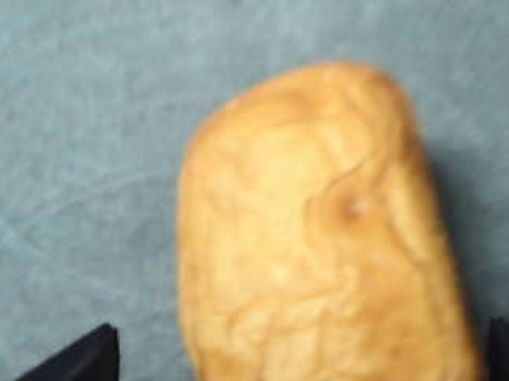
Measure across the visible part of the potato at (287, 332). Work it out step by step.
Actual size ≈ 4.3 cm
Endpoints: (188, 353), (462, 297)
Size in pixels = sqrt((462 - 188)^2 + (353 - 297)^2) = 280 px
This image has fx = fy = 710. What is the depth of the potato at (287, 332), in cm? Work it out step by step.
Distance = focal length * actual size / size in pixels = 710 * 4.3 / 280 = 10.9 cm
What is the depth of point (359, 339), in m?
0.104
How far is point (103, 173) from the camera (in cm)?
16.2
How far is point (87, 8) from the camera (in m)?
0.174
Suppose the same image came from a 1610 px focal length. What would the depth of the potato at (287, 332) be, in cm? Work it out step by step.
Distance = focal length * actual size / size in pixels = 1610 * 4.3 / 280 = 24.7 cm
